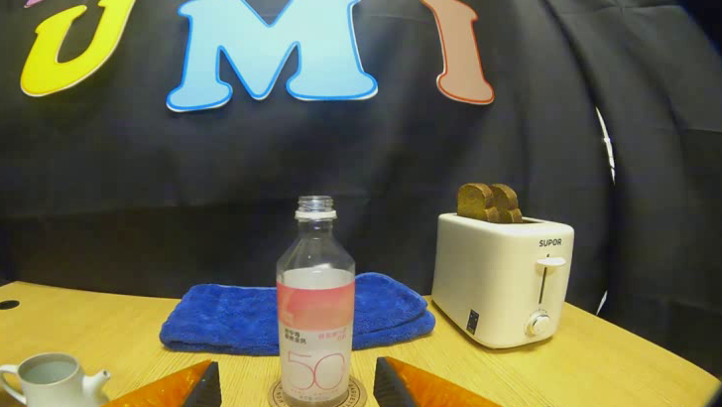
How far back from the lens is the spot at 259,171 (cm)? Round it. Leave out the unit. 49
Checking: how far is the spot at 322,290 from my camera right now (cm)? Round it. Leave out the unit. 21
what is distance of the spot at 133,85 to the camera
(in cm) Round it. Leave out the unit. 43
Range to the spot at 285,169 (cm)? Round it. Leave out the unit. 50
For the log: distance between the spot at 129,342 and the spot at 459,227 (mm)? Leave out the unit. 477
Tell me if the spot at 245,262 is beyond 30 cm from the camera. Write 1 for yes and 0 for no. 1
